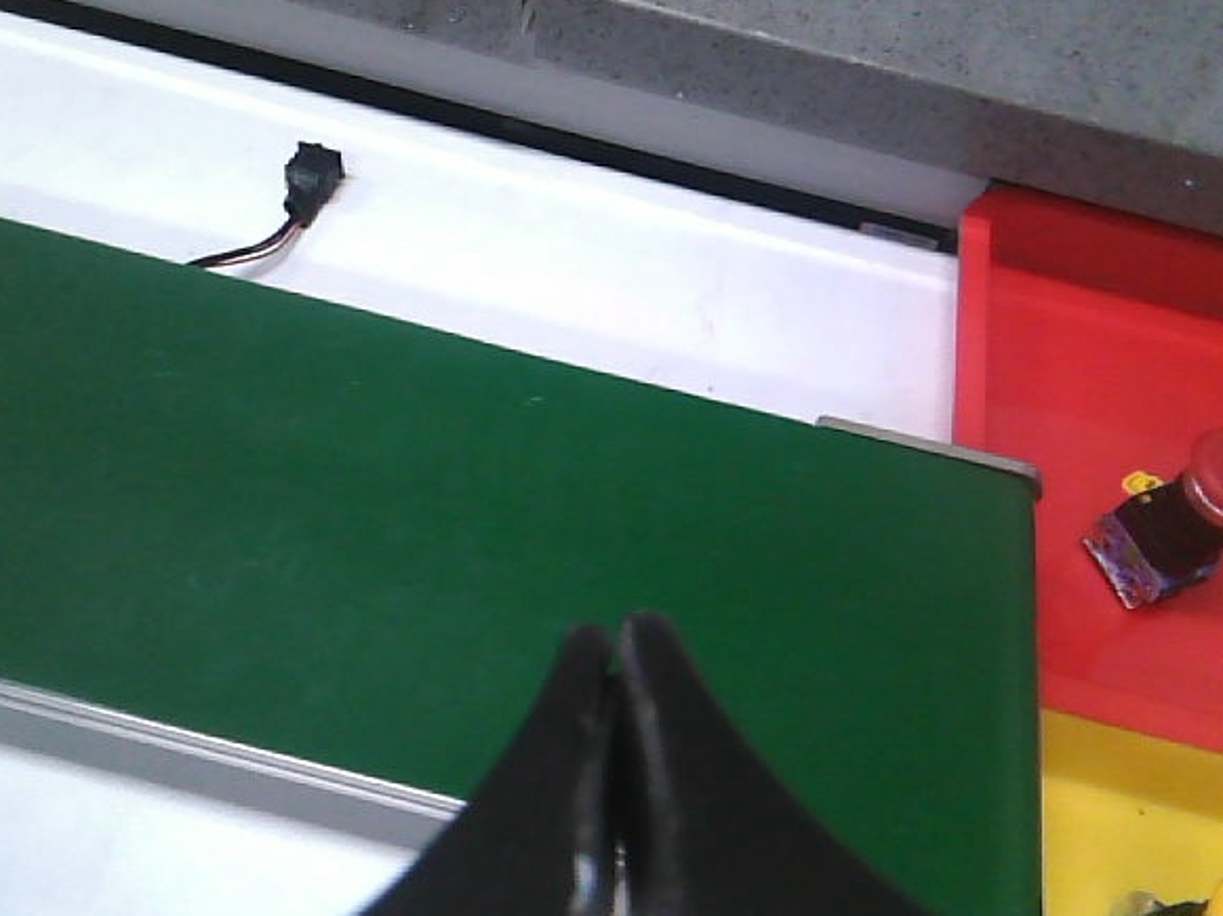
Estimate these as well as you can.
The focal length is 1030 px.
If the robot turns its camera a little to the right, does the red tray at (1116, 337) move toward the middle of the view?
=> Yes
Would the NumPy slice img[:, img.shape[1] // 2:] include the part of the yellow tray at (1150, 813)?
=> Yes
